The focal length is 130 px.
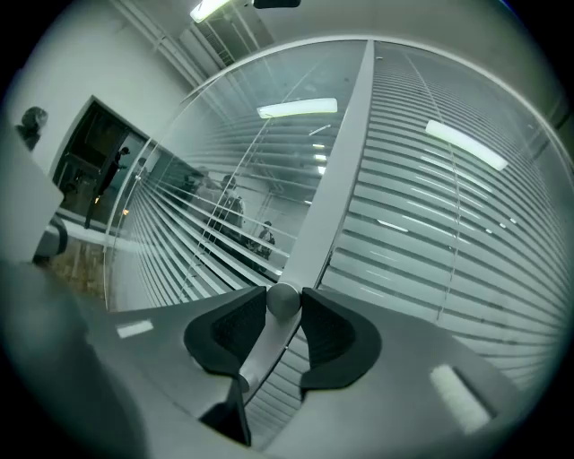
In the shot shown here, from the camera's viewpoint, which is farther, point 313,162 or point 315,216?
point 313,162

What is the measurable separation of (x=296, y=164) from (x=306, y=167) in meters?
0.02

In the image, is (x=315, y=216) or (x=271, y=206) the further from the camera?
(x=271, y=206)

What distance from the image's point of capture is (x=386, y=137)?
5.52 inches

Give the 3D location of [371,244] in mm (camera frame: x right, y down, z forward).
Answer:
(83, 18, 120)

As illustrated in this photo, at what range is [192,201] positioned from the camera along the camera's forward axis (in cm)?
25.5

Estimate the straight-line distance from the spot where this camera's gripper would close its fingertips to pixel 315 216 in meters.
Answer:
0.07

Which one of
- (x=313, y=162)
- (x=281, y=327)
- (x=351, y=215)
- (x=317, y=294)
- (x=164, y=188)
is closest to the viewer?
(x=317, y=294)

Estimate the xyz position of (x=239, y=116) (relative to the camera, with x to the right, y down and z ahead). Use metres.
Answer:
(-0.128, -0.293, 0.293)

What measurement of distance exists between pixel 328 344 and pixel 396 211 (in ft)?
0.45

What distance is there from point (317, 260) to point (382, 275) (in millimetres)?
67

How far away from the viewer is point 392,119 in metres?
0.14

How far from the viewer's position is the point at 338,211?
0.12m

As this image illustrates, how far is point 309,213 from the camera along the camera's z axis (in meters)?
0.13

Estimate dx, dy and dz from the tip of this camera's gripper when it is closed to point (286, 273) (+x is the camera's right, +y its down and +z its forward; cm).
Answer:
(0.6, -1.0, 1.2)

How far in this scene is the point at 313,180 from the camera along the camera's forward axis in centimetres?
16.8

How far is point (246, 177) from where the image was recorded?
0.21 metres

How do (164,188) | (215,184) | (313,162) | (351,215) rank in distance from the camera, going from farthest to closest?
(164,188)
(215,184)
(313,162)
(351,215)

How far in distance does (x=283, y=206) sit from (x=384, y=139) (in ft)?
0.55

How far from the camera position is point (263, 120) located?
0.816ft

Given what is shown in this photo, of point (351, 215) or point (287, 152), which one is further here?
point (287, 152)

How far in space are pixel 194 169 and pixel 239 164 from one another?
6.55 inches

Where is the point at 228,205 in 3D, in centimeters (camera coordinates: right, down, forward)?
(-9.8, -3.4, 21.0)

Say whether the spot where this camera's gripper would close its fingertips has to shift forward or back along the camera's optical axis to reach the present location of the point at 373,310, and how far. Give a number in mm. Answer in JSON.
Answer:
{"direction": "back", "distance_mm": 52}

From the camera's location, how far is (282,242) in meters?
0.16

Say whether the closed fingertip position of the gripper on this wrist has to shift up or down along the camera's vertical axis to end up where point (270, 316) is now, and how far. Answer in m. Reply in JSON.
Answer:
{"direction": "down", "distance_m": 0.035}

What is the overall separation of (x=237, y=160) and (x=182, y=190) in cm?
17.7
